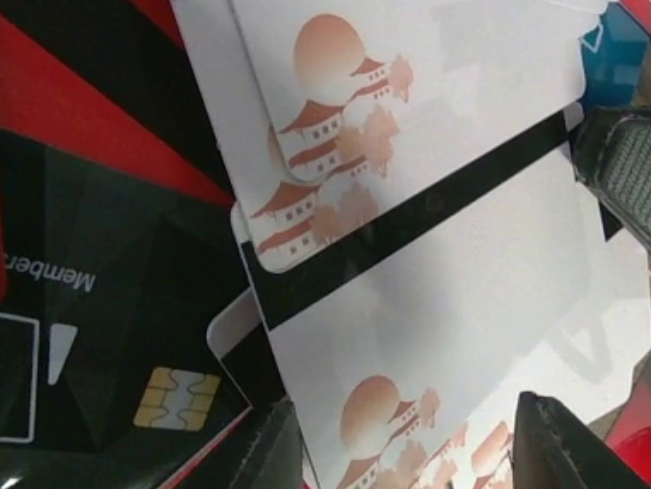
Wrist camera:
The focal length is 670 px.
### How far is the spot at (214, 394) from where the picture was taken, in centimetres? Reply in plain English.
The distance from the camera to the spot at (214, 394) is 10 centimetres.

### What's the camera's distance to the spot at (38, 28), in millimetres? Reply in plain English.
Seen from the camera, the spot at (38, 28) lies at a depth of 77 millimetres.

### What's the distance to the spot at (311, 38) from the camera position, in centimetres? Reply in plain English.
Seen from the camera, the spot at (311, 38) lies at a depth of 9 centimetres.

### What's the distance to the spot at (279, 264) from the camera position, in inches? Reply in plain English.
The range from the camera to the spot at (279, 264) is 4 inches.

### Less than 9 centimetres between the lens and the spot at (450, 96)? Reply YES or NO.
NO

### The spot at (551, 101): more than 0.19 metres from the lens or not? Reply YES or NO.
NO

